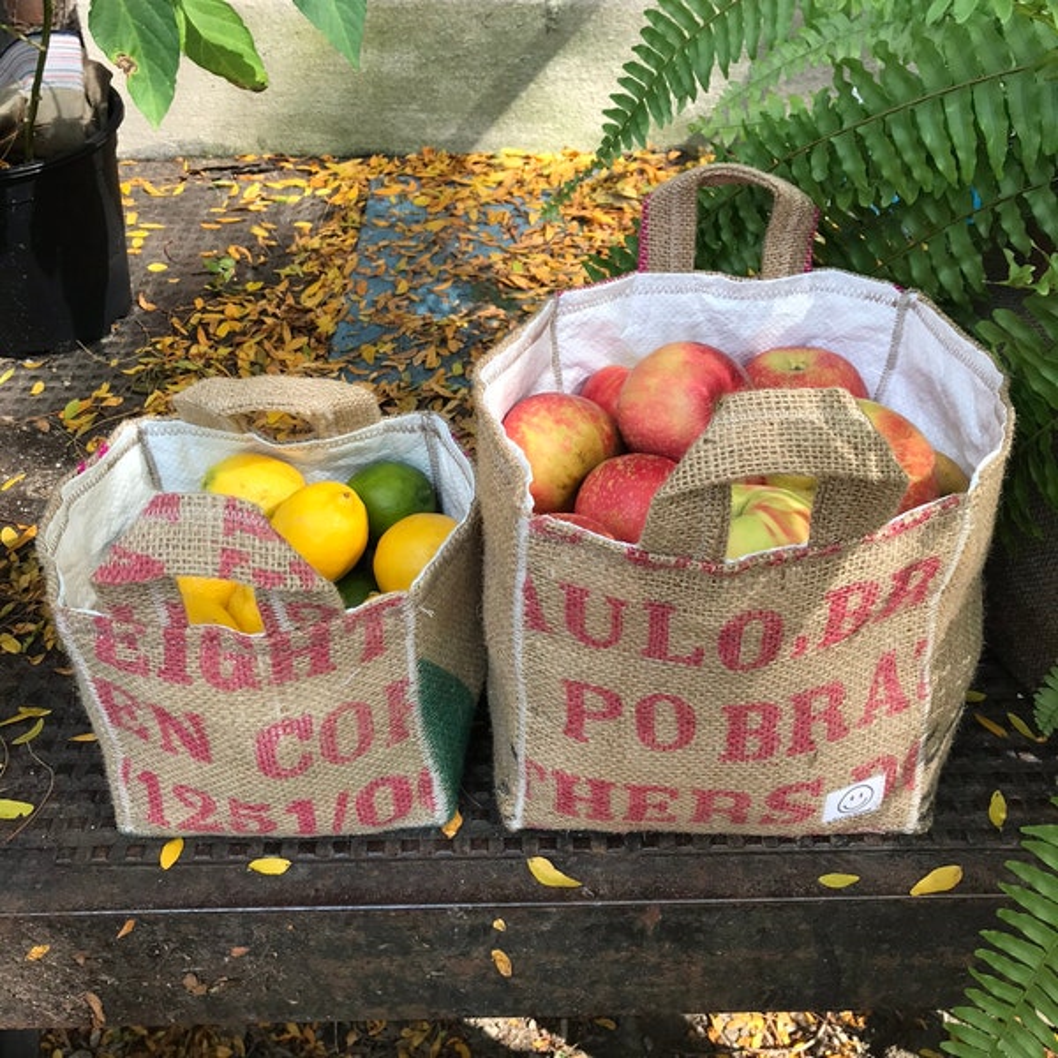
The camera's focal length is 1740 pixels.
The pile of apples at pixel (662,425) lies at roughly 1065 mm from the camera.
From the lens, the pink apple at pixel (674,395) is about 1063 mm away.
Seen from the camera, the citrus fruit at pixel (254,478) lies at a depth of 1103 mm.
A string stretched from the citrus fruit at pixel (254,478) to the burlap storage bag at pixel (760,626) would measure 352 mm.
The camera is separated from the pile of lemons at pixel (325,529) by 1070 mm.
